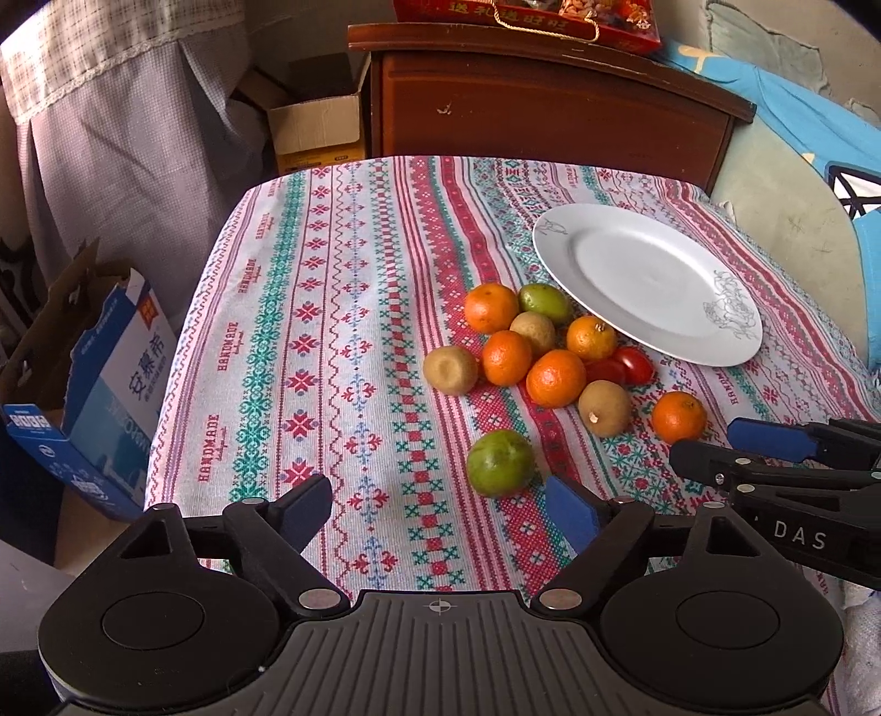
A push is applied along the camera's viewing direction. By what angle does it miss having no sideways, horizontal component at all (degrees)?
42
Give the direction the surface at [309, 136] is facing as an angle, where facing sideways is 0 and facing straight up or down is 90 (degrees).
5
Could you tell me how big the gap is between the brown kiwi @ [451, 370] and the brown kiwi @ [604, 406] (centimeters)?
5
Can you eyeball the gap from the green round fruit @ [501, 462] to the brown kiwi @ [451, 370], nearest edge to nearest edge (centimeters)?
4
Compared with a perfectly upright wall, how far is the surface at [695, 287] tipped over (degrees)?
89
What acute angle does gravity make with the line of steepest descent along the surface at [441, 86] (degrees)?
1
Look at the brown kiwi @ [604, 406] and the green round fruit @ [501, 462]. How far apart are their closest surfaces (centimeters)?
5
